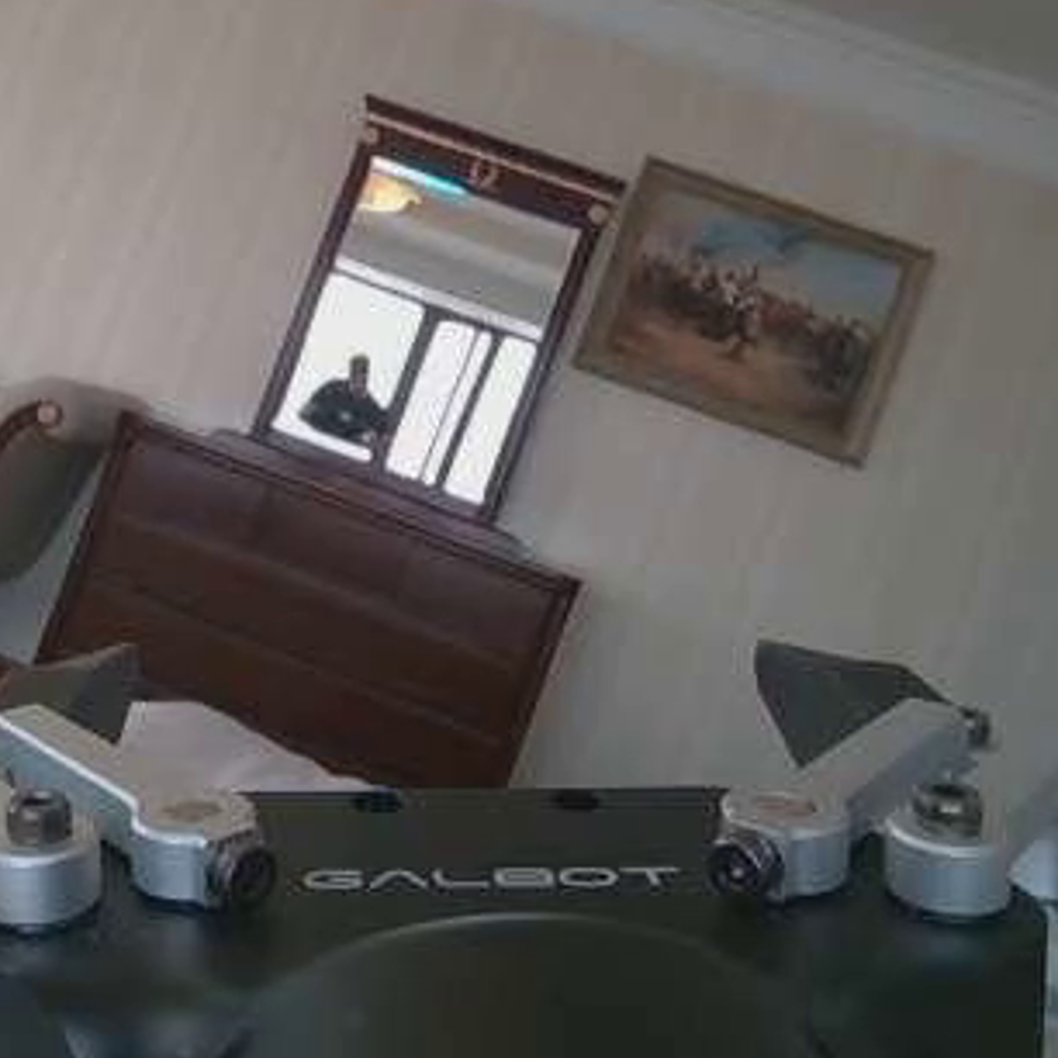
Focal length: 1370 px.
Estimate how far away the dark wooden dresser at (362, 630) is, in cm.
320.7
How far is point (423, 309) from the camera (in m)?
3.677
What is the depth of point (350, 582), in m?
3.190
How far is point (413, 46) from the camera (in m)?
3.764
